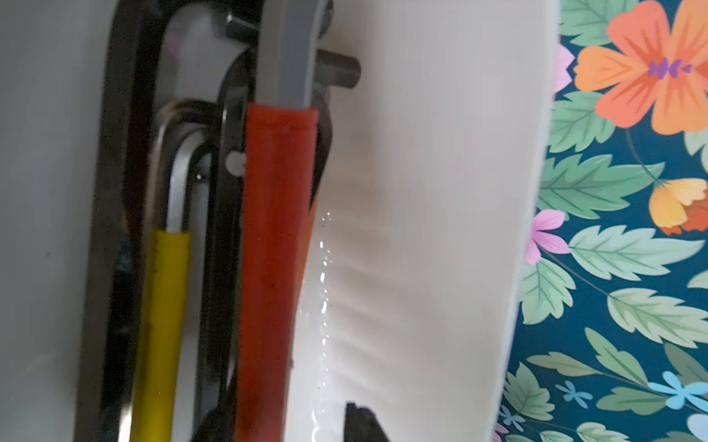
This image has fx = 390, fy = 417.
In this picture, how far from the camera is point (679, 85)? about 23.9 cm
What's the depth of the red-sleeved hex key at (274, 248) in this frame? about 7.9 cm
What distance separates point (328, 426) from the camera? about 16.4 cm
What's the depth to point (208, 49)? about 8.9 cm
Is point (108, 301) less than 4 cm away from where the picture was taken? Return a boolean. false
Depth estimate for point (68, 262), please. about 7.7 cm
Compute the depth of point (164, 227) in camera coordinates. about 8.7 cm
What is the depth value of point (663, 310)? about 31.2 cm
